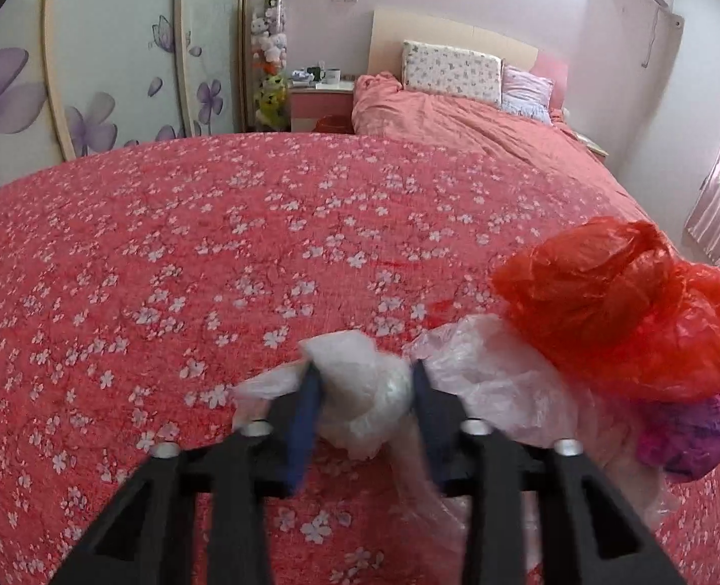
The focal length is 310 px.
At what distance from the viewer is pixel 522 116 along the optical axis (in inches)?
63.15

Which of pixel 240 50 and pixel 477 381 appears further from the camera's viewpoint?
pixel 240 50

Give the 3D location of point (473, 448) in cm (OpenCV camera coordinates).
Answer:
(2.8, 4.0, 6.8)

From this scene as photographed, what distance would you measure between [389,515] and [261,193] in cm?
22.7

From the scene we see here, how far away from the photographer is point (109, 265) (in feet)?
0.54

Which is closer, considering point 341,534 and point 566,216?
point 341,534

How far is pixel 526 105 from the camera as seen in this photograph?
5.357 feet

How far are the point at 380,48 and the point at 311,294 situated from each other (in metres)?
2.14

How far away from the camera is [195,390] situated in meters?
0.12

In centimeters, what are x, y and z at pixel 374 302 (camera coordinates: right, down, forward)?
(0.8, 0.5, 16.7)

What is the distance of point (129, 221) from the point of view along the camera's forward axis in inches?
7.75

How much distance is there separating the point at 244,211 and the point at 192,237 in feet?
0.14

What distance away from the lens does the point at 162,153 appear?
0.29 metres

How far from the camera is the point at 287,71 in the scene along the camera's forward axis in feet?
5.76

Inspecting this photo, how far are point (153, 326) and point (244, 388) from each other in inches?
2.72

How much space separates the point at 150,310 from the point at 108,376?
1.81 inches

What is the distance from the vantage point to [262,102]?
5.808ft

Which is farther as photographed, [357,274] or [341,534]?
[357,274]

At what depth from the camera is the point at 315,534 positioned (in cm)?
8.9

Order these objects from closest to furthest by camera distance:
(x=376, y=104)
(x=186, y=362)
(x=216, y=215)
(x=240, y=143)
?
(x=186, y=362) → (x=216, y=215) → (x=240, y=143) → (x=376, y=104)

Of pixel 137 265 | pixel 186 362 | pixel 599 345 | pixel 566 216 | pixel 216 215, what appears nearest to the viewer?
pixel 599 345

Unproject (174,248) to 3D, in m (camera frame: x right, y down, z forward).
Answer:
(-0.123, -0.029, 0.180)

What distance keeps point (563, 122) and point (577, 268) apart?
8.208 ft
